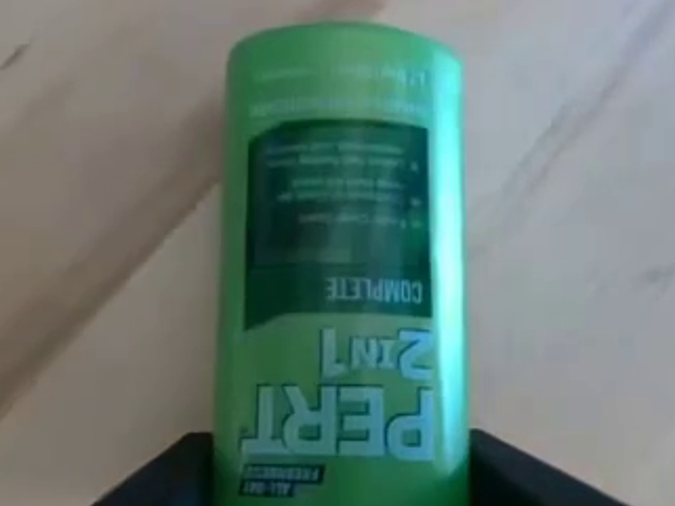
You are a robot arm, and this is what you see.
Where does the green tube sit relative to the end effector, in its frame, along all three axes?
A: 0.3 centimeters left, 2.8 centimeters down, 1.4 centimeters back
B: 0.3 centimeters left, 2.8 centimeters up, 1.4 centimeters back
B: 0.3 centimeters left, 2.8 centimeters up, 1.4 centimeters back
